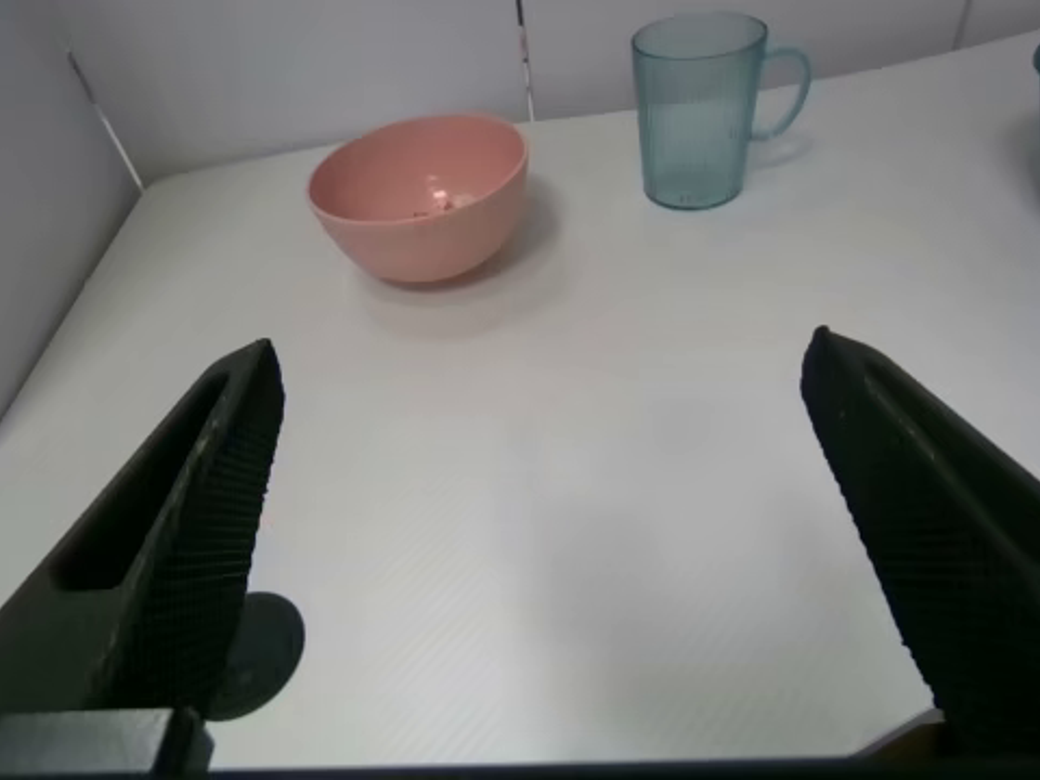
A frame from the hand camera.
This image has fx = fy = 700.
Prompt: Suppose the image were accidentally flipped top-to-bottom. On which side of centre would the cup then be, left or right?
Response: right

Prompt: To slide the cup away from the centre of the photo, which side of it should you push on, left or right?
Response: left

